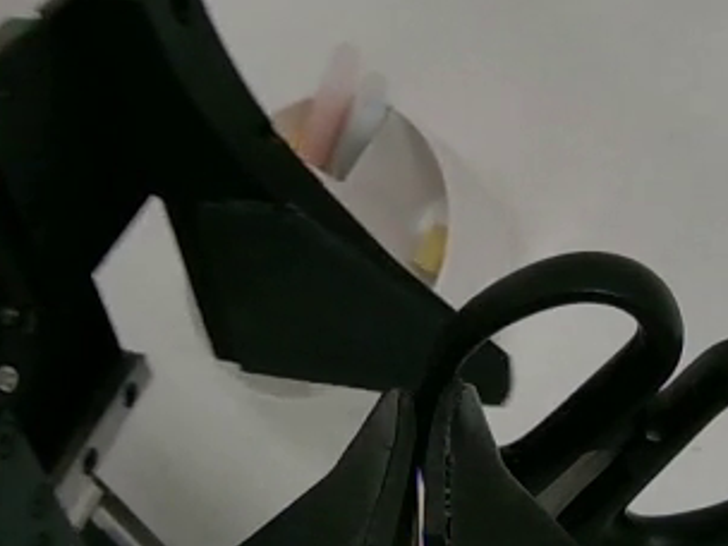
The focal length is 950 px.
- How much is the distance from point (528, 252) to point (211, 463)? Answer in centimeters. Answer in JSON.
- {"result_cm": 22}
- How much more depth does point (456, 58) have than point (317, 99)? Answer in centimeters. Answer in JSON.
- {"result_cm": 10}
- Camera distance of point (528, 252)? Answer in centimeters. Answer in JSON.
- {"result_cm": 48}
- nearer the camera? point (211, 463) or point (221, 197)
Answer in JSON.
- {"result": "point (221, 197)"}
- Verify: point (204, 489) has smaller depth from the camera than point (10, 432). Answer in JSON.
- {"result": false}
